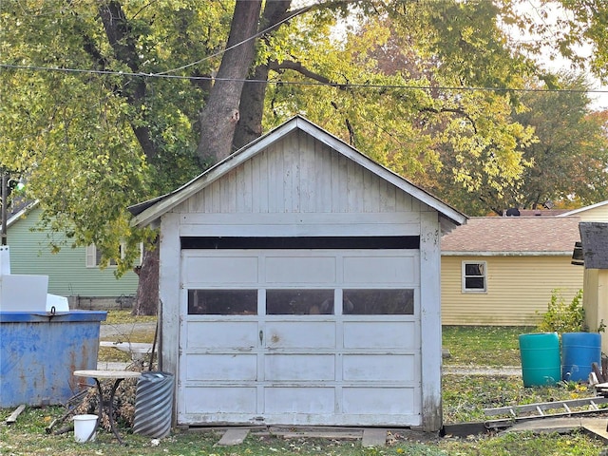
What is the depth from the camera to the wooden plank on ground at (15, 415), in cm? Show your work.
Edges: (24, 404), (7, 424)
Real span across the line of sight ~ 35.5 cm
Span in pixels = sqrt((24 - 7)**2 + (424 - 404)**2) = 26 px
Focal length ~ 870 px
Distance from the camera = focal length * real span / span in pixels = 870 * 35.5 / 26 = 1187.9 cm
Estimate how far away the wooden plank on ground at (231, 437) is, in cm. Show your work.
Edges: (217, 444), (249, 430)
Real span across the line of sight ~ 43.6 cm
Span in pixels = sqrt((249 - 217)**2 + (444 - 430)**2) = 35 px
Distance from the camera = focal length * real span / span in pixels = 870 * 43.6 / 35 = 1083.8 cm
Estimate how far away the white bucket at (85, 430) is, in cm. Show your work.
Edges: (84, 414), (84, 442)
Real span across the line of sight ~ 34.0 cm
Span in pixels = 442 - 414 = 28 px
Distance from the camera = focal length * real span / span in pixels = 870 * 34.0 / 28 = 1056.4 cm
